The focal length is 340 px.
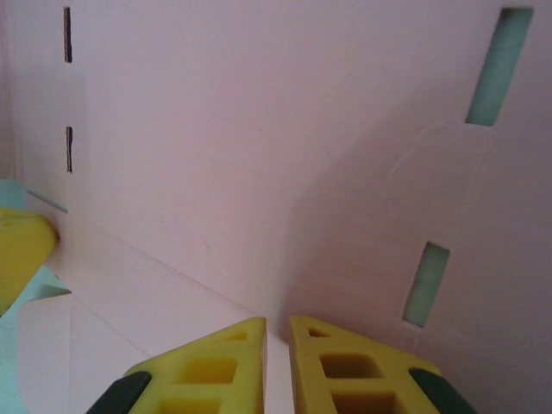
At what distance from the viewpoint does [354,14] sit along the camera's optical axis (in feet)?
0.245

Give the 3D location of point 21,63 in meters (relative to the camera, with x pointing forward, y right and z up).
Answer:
(0.161, -0.121, 0.070)

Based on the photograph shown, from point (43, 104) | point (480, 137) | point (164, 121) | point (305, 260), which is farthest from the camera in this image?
point (43, 104)

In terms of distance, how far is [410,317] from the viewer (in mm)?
77

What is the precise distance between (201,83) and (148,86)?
0.081ft

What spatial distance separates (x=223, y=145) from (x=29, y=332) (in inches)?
7.34

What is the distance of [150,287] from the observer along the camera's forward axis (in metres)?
0.130

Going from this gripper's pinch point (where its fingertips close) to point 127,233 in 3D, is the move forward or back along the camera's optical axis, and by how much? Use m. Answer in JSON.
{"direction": "forward", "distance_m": 0.040}

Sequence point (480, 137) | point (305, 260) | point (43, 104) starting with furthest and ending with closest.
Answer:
point (43, 104), point (305, 260), point (480, 137)

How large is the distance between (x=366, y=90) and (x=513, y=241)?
4.3cm

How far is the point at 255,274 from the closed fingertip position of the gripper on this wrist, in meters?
0.018

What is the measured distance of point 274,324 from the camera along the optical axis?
0.100m

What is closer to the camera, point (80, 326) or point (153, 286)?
point (153, 286)

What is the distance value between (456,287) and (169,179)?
0.295ft

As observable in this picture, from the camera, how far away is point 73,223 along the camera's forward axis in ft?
0.505

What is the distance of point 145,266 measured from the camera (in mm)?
130

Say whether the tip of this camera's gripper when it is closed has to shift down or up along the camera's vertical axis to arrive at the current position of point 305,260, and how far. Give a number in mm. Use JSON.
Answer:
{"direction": "up", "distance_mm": 21}

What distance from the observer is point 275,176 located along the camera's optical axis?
9.2 cm

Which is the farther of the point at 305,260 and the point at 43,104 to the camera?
the point at 43,104

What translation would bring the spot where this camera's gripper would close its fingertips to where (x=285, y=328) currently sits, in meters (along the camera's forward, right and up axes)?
(0.005, 0.003, 0.000)

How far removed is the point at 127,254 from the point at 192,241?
4.0 cm

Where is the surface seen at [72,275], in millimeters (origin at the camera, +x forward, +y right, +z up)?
(161, -96, -32)

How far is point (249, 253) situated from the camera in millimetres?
100

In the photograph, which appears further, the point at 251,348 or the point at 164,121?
the point at 164,121

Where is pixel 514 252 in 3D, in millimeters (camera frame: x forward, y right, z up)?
(64, 47, -8)

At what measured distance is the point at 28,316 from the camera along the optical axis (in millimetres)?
196

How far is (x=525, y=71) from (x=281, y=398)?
10.2 centimetres
